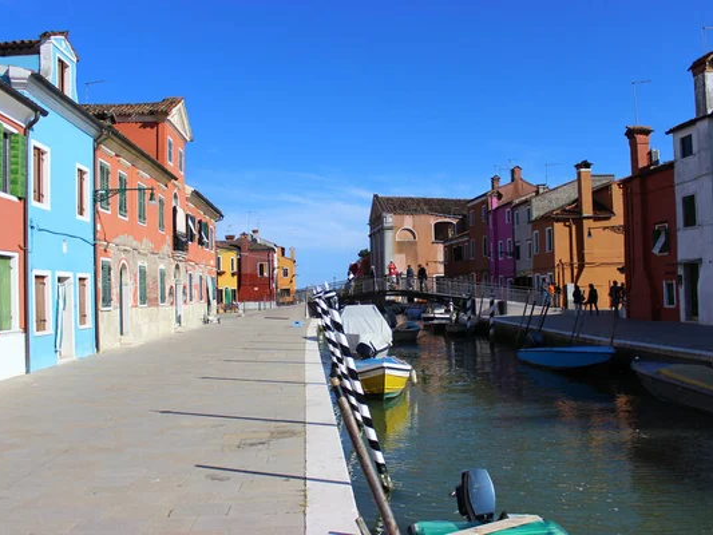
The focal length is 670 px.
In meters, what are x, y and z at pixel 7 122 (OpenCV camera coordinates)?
(-6.88, -2.86, 13.29)

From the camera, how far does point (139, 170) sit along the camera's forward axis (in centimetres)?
2269

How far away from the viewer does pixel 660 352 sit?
1760cm

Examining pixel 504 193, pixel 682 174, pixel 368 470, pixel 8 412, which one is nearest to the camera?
pixel 368 470

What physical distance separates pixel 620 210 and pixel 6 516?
3926 cm

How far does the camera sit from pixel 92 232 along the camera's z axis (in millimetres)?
18360

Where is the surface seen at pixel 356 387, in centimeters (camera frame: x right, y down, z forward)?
(0, 148, 827)

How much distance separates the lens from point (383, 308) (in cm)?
5338

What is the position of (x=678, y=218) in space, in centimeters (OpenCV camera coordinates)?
(1282, -194, 2636)

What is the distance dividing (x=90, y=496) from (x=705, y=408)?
460 inches

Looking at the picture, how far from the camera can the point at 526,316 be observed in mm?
35786

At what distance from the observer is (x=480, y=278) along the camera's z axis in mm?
55020

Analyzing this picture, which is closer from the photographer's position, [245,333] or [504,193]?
[245,333]

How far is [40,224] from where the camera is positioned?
14.9m

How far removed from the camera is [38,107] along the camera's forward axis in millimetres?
13959

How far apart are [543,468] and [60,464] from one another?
6.39 meters

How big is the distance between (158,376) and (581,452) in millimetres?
7938

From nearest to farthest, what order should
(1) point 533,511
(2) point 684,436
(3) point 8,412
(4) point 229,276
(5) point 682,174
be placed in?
(1) point 533,511, (3) point 8,412, (2) point 684,436, (5) point 682,174, (4) point 229,276

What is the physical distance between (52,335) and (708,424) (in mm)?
13790

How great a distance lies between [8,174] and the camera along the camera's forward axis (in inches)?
525

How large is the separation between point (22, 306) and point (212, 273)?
83.9 ft

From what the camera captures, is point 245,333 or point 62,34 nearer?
point 62,34

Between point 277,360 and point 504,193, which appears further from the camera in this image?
point 504,193
